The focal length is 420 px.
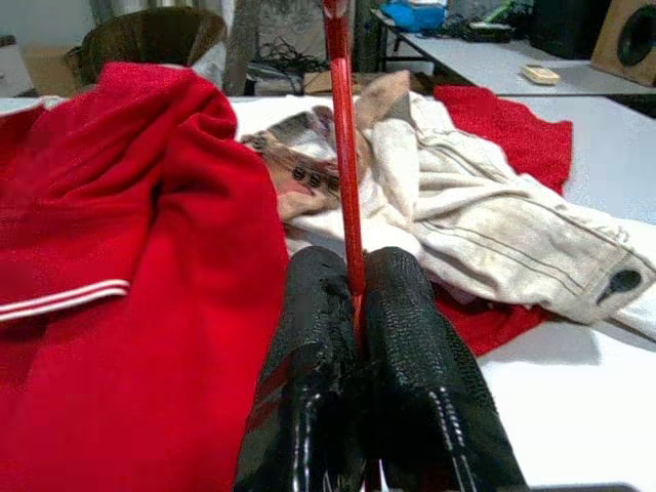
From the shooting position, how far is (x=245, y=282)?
10.20 inches

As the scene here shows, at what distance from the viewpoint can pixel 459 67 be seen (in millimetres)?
960

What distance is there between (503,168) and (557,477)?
27.0 centimetres

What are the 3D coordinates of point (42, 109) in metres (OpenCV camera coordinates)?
(-0.247, -0.112, 0.357)

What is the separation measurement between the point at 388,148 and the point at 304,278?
23.3cm

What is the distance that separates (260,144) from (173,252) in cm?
9.8

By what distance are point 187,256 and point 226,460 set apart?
0.411 ft

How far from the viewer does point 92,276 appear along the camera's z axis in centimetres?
23.7

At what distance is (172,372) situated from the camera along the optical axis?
22.1 centimetres

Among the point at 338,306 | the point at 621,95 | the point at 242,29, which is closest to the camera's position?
the point at 338,306

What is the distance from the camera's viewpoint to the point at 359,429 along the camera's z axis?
63 mm

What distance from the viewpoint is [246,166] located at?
0.874ft

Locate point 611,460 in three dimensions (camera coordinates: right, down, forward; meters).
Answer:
(0.144, 0.114, 0.216)

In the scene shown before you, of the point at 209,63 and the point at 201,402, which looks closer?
the point at 201,402

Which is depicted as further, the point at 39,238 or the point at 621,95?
the point at 621,95

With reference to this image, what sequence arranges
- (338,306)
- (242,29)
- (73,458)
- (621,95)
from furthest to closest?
(242,29), (621,95), (73,458), (338,306)

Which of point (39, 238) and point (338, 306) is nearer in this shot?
point (338, 306)

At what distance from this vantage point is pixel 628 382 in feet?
0.836

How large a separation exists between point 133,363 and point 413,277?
194mm

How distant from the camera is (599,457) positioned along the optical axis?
216 millimetres

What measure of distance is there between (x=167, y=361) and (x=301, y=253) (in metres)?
0.171

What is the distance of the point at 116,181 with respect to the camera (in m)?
0.268

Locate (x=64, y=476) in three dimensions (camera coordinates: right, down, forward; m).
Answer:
(-0.118, 0.105, 0.185)
